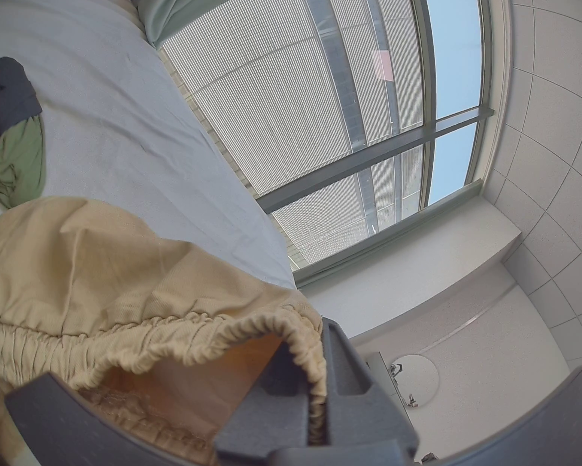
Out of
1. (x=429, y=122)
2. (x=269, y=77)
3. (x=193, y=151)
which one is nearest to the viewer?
(x=193, y=151)

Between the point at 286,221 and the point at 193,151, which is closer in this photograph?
the point at 193,151

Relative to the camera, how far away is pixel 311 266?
6.763 feet

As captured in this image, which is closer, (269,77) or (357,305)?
(269,77)

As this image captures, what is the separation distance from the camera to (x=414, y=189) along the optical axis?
6.065 feet

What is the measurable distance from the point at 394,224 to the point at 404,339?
4.764ft

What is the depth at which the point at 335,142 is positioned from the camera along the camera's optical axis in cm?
136.8

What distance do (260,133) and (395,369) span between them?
281.3 cm

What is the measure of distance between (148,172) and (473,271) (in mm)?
2656

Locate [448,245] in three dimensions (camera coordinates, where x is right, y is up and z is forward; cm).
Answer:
(174.4, -17.0, 175.6)

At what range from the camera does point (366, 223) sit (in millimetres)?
1997

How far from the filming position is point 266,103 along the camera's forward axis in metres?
1.054

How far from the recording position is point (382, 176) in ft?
5.245

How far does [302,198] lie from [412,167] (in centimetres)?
115.6

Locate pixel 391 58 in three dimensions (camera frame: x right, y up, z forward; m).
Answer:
(0.680, 1.219, 0.926)

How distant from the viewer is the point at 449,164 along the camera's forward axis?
5.569ft

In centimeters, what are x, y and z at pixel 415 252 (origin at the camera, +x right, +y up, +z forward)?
(135.7, -23.6, 187.5)

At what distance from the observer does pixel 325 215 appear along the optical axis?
69.37 inches

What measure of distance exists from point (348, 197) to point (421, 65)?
1278mm

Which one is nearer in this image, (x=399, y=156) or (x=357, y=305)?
(x=399, y=156)

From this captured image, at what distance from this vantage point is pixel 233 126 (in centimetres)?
111.3

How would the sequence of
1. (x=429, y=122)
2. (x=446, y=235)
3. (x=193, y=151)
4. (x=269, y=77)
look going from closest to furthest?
(x=193, y=151) → (x=269, y=77) → (x=429, y=122) → (x=446, y=235)

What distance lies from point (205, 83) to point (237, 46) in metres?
0.273
